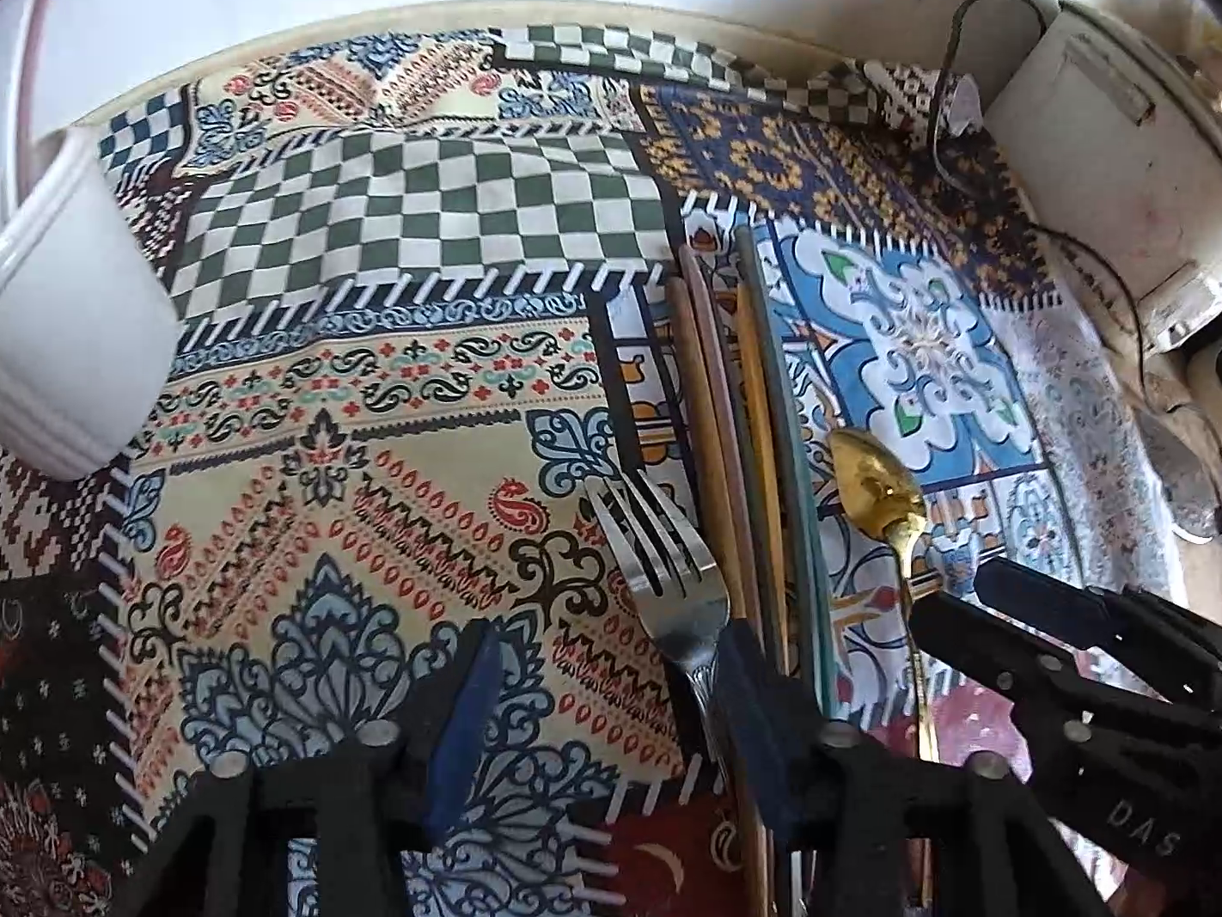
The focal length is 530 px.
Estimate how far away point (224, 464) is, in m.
0.127
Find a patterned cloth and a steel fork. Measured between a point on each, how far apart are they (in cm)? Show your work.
Patterned cloth: pixel (411, 246), depth: about 16.3 cm
Steel fork: pixel (674, 576), depth: about 13.3 cm
Gap in the image plane: about 14.0 cm
Depth gap = 16.3 - 13.3 = 3.0 cm
Distance = sqrt(gap in the image plane^2 + depth gap^2) = sqrt(14.0^2 + 3.0^2) = 14.3 cm
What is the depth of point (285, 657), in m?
0.115
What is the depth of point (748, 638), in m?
0.106
